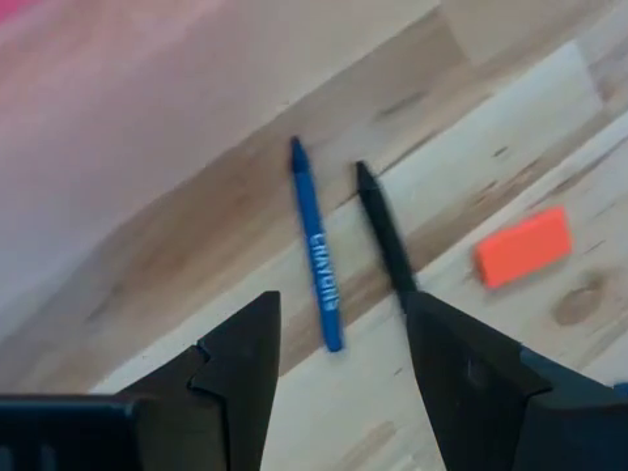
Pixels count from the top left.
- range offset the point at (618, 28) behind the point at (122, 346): 3.3cm
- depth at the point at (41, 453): 3.6cm
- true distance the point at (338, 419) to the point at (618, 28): 21.9cm
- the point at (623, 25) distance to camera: 19.5cm
